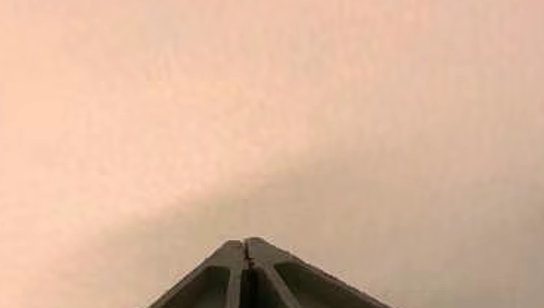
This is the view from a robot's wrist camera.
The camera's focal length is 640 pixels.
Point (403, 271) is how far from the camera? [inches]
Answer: 11.7in.
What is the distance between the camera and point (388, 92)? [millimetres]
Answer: 320mm.
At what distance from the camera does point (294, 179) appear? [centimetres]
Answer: 30.2cm.
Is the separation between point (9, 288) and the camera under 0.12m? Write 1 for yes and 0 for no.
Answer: 0
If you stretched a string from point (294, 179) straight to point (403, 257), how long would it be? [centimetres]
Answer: 6.1cm.
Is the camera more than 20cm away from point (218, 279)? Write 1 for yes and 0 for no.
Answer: 0
